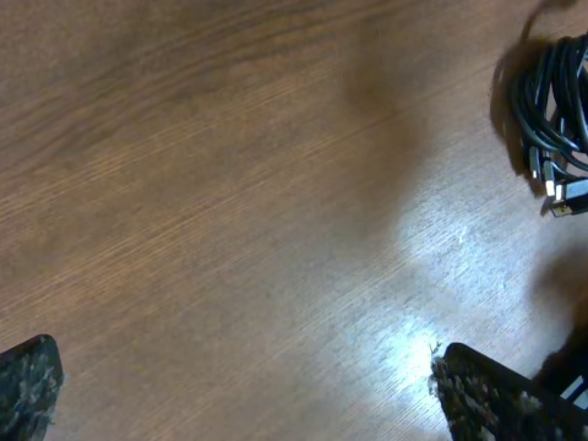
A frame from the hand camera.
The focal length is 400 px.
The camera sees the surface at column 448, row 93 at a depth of 32.2 centimetres.
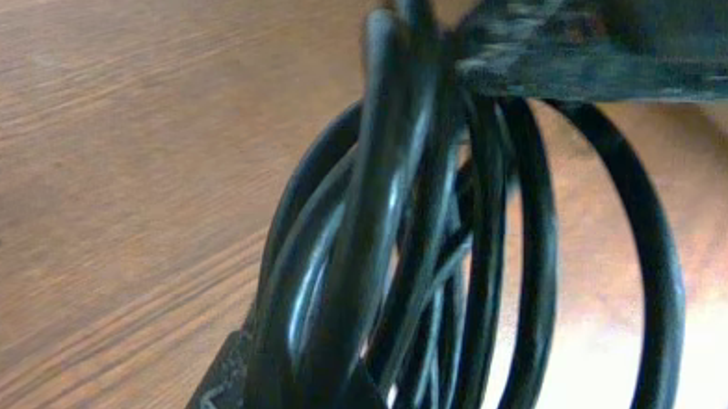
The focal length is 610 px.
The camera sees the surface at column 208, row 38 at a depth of 48.9 centimetres.
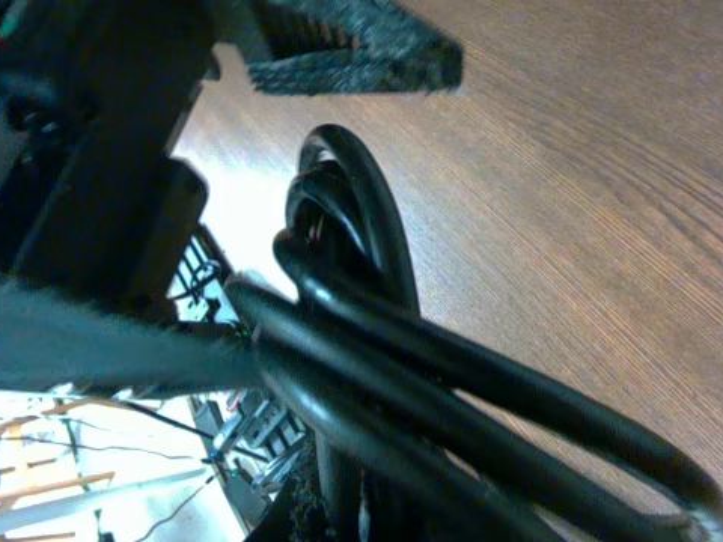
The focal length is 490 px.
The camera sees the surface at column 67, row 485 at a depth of 229.6 centimetres.
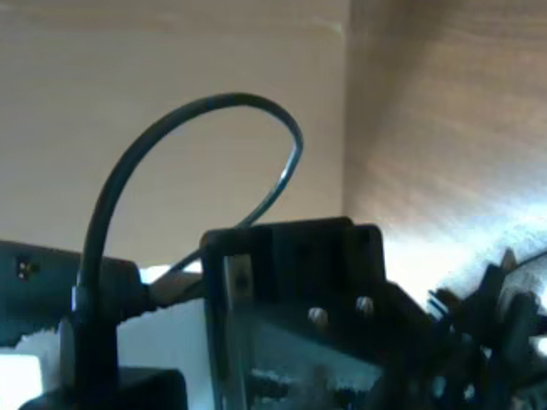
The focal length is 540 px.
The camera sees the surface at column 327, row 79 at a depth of 95.4 centimetres.
